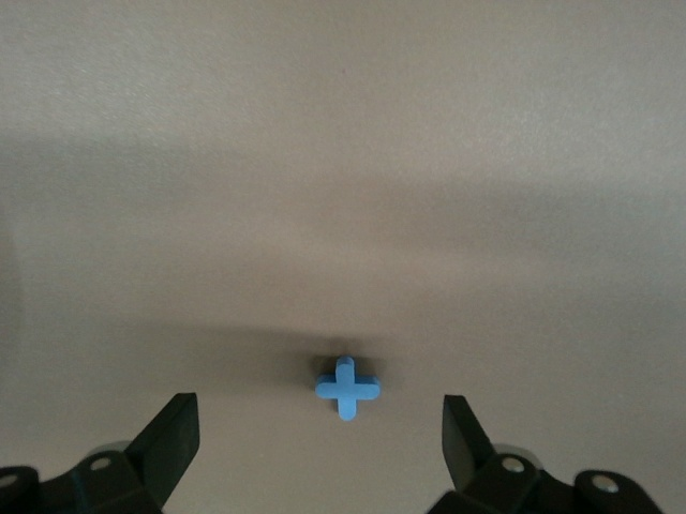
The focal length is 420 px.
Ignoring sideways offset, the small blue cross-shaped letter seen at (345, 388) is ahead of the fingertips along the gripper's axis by 0.028 m.
